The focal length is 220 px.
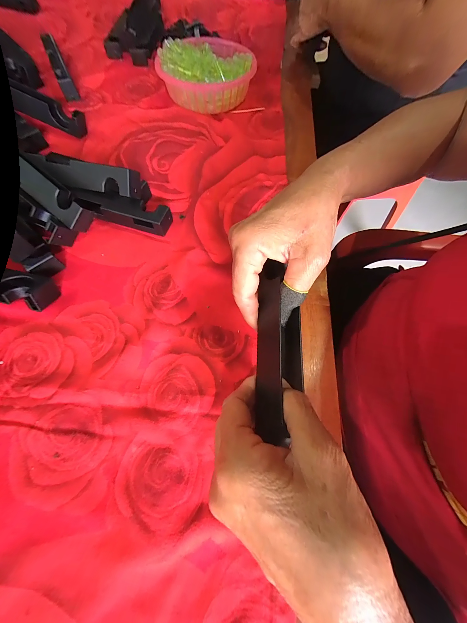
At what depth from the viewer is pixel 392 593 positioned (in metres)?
0.090

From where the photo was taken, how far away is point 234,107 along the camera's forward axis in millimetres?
402

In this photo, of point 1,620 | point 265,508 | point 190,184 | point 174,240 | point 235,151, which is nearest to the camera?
point 265,508

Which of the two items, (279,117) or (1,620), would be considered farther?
(279,117)

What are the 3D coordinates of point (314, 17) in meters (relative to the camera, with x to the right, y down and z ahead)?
(0.152, -0.551, 0.417)

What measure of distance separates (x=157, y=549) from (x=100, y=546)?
0.142 ft

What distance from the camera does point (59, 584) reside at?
15.7 centimetres

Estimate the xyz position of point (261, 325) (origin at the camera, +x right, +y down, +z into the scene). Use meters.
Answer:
(0.025, 0.012, 0.198)

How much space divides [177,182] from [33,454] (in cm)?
34.7

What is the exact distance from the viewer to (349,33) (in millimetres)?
364

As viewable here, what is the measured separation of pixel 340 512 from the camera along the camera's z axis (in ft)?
0.334

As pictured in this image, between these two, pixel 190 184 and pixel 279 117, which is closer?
pixel 190 184

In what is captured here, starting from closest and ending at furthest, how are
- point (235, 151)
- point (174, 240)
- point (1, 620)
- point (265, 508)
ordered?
point (265, 508) < point (1, 620) < point (174, 240) < point (235, 151)

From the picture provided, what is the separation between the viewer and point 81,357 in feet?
0.726

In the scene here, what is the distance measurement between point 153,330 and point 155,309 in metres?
0.024

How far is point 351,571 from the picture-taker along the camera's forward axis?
0.090 m

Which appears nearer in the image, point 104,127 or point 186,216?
point 186,216

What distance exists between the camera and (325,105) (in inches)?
21.92

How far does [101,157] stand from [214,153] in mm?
173

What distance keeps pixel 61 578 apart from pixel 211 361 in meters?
0.185

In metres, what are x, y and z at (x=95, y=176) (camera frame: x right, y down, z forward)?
(-0.163, -0.160, 0.263)

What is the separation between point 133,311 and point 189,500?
0.181m

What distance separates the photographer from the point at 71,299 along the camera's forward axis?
0.808ft
